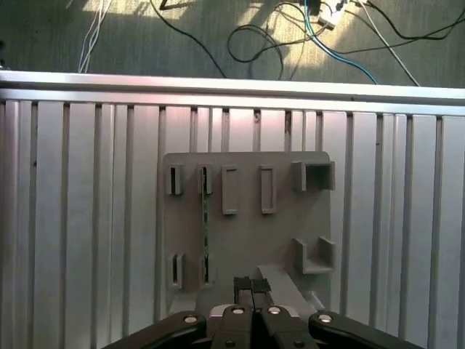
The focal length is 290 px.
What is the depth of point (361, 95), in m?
0.37
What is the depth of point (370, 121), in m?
0.37
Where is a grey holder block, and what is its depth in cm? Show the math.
Position in the image: (315, 259)
Opposite edges: (294, 256), (334, 254)
Span in the image = sqrt((334 - 294)**2 + (256 - 254)**2) = 40 px
True span ~ 4.5 cm
Distance = focal length * true span / span in the image = 290 * 4.5 / 40 = 32.6 cm
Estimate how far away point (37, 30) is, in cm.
117.5
